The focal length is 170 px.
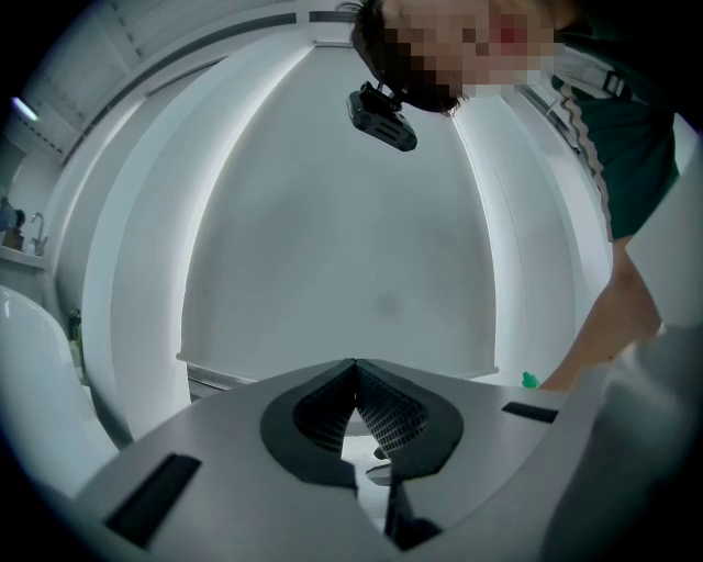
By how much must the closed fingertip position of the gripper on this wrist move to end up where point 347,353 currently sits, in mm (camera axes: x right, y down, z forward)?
(-20, 90, 191)

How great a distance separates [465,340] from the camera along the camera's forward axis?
0.327 metres

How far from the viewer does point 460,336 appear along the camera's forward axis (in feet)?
1.075

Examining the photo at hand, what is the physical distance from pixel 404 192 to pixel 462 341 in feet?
1.242

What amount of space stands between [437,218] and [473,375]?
15.52 inches

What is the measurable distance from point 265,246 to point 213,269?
0.131 meters

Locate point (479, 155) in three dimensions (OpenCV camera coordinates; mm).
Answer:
(406, -403, 383)

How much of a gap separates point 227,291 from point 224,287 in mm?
13

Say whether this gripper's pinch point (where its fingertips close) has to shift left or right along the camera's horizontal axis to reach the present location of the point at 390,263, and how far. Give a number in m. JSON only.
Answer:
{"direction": "right", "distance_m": 0.068}

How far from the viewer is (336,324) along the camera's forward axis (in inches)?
12.16

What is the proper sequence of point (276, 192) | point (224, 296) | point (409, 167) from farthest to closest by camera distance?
point (409, 167), point (276, 192), point (224, 296)

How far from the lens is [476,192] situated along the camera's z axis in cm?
39.8

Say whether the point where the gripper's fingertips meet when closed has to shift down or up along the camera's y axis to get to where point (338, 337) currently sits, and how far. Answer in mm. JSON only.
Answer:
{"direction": "down", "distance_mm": 58}

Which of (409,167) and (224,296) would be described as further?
(409,167)

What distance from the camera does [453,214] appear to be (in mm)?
373

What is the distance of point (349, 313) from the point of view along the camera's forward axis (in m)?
0.314

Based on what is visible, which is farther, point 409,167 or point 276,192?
point 409,167

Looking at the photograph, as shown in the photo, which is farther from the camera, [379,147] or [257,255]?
[379,147]

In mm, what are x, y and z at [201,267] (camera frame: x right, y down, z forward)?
(-341, -27, 295)

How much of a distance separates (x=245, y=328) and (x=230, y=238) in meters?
0.199

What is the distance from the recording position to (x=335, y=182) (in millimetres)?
355

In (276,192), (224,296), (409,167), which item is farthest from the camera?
(409,167)

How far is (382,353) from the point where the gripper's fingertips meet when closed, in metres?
0.222

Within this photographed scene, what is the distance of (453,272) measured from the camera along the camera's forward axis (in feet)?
1.142

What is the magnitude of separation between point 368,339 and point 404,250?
19.9 centimetres

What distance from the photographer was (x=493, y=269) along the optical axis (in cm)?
36.4

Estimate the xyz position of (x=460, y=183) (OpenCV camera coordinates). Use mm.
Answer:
(312, -279, 395)
